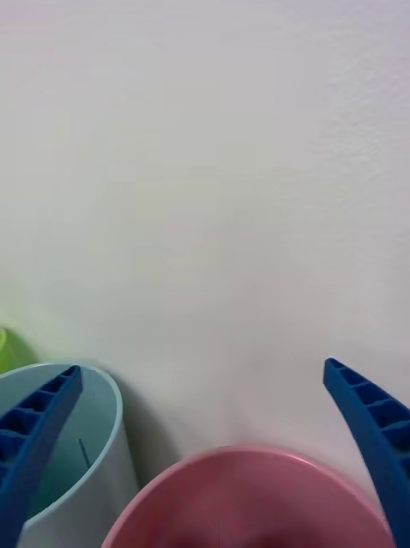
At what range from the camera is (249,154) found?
174 mm

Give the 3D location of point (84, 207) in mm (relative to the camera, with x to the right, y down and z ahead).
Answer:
(-92, -51, 256)

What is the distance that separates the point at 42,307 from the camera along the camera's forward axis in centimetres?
35.2

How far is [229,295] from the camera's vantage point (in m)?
0.216

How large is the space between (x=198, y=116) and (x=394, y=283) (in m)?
0.130

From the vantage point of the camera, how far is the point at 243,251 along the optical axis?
0.198 meters

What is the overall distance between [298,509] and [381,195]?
0.695 feet

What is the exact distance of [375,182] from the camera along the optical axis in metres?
0.150

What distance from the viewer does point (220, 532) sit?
24.6 cm

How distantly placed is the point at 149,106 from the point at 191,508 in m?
0.264

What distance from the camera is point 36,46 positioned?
0.719ft

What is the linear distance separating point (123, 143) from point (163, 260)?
80 mm

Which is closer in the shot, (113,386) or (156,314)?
(156,314)

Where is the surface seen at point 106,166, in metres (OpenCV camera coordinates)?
(-0.067, -0.073, 0.228)

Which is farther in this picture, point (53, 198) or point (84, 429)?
point (84, 429)

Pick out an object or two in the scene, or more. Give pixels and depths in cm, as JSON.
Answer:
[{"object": "plain white wall", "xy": [205, 171], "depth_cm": 19.1}]

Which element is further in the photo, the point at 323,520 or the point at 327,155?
the point at 323,520

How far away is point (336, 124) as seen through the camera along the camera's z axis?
14.7 centimetres
